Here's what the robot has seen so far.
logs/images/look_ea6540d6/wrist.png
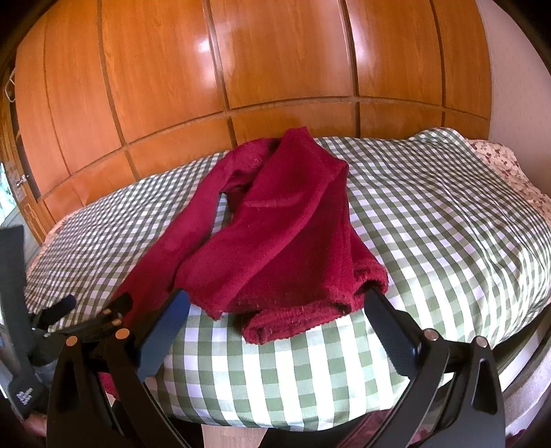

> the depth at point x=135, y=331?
In this image, the depth of point x=135, y=331 is roughly 2.8 in.
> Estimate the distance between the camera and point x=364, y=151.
Seen from the camera, point x=364, y=151 lies at a depth of 17.5 in.
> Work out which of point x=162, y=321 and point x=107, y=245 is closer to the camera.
Between point x=162, y=321 and point x=107, y=245, the one that comes first in depth is point x=162, y=321.
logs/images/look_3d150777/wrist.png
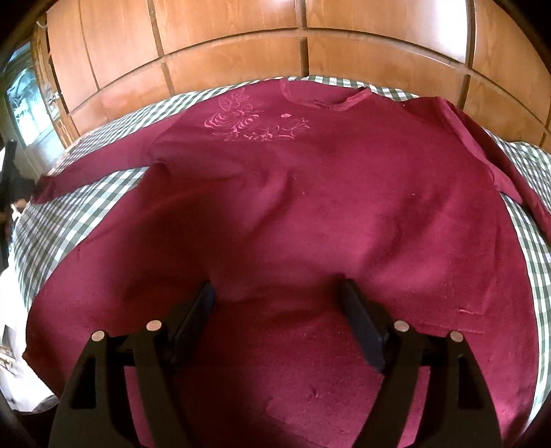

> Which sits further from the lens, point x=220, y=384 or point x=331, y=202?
Comparing point x=220, y=384 and point x=331, y=202, the more distant object is point x=331, y=202.
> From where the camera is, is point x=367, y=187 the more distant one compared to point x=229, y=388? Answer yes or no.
yes
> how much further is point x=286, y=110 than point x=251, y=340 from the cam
The depth gap between point x=251, y=340 and the farther point x=286, y=110 is 4.9 in.
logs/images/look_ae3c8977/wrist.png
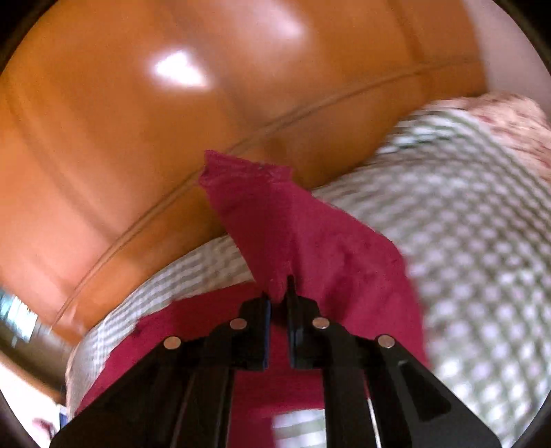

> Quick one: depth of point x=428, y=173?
In this image, the depth of point x=428, y=173 is roughly 9.9 in.
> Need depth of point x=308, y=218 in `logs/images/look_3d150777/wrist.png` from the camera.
The distance from the camera to point x=308, y=218 in `logs/images/look_3d150777/wrist.png` is 4.9 in.
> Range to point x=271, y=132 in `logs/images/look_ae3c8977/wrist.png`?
The distance between the lens and point x=271, y=132 in `logs/images/look_ae3c8977/wrist.png` is 13.0 in.
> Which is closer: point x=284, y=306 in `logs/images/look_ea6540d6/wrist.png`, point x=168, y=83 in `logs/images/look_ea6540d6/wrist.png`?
From the camera's viewpoint, the closer of point x=284, y=306 in `logs/images/look_ea6540d6/wrist.png` and point x=168, y=83 in `logs/images/look_ea6540d6/wrist.png` is point x=284, y=306 in `logs/images/look_ea6540d6/wrist.png`.
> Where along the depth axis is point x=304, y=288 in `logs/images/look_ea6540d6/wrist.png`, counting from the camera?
The distance from the camera to point x=304, y=288 in `logs/images/look_ea6540d6/wrist.png` comes out to 6.2 in.
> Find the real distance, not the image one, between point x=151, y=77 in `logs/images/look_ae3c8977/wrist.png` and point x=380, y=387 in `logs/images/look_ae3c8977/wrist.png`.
The direct distance between point x=151, y=77 in `logs/images/look_ae3c8977/wrist.png` and point x=380, y=387 in `logs/images/look_ae3c8977/wrist.png` works out to 15.7 in.
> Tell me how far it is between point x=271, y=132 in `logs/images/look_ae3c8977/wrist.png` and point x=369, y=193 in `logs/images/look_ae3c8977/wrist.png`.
Taking depth into account, point x=271, y=132 in `logs/images/look_ae3c8977/wrist.png` and point x=369, y=193 in `logs/images/look_ae3c8977/wrist.png` are 7.5 in apart.
